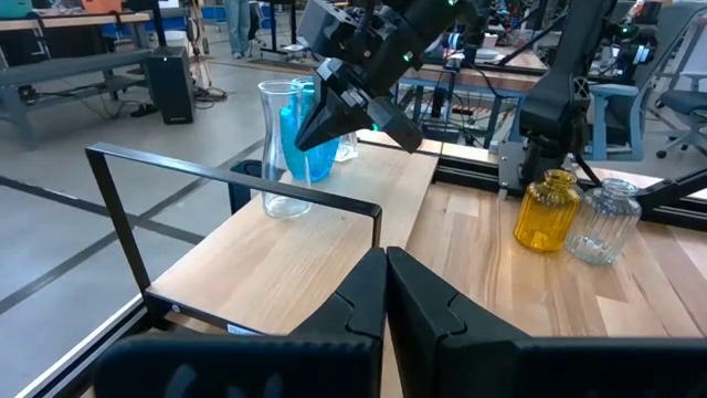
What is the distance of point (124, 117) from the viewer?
10.633 feet

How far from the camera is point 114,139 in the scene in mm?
2837

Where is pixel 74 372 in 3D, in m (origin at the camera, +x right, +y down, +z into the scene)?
(-0.218, 0.132, 0.274)

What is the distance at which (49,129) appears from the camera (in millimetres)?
2916

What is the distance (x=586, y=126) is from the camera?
518mm

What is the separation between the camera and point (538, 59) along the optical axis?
5.490 ft

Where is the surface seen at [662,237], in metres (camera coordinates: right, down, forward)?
(0.428, 0.049, 0.494)

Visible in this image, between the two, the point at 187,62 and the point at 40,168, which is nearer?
the point at 40,168

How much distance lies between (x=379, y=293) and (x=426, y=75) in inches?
62.27

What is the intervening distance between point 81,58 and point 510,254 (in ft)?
12.513

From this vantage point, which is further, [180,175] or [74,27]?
[74,27]

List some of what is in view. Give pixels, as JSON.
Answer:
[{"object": "teal vase", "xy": [316, 153]}, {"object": "tall clear vase", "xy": [282, 155]}]

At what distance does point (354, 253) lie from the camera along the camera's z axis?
37.0 centimetres

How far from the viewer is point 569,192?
0.425 meters

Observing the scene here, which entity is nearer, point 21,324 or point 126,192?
point 21,324

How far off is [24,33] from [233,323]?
3638mm

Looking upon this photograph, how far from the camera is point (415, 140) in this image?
317 millimetres

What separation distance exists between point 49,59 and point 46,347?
2.718 metres
